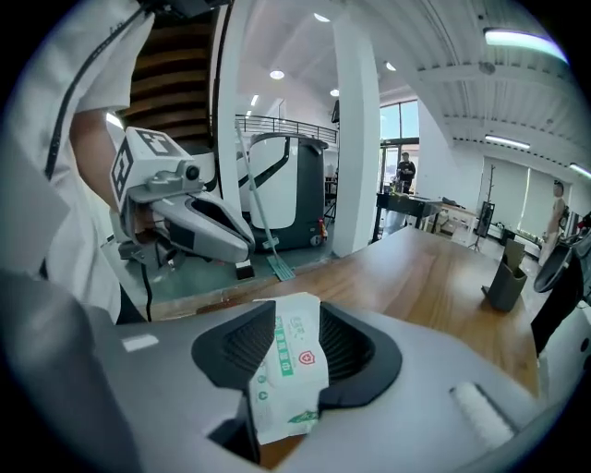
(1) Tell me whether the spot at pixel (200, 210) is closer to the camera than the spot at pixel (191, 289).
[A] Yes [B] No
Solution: A
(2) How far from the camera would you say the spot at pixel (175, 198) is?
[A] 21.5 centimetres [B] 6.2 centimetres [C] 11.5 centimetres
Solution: C
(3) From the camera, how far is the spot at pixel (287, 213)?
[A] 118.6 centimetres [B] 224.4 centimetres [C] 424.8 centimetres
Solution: A
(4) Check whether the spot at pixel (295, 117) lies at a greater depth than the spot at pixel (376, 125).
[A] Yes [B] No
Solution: A
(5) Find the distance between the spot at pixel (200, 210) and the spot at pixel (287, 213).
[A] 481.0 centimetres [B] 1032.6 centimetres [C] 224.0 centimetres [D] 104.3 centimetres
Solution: D
